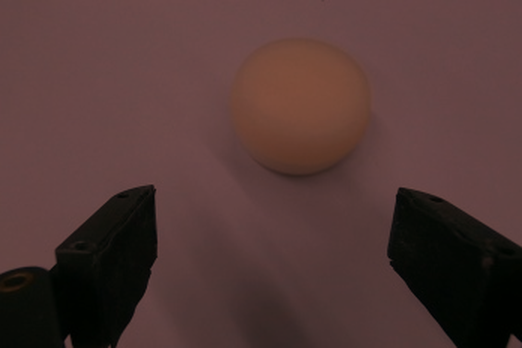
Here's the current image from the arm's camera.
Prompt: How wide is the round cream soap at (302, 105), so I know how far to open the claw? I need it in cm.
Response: 6.4

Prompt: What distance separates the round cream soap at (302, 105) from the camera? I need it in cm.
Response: 14.4

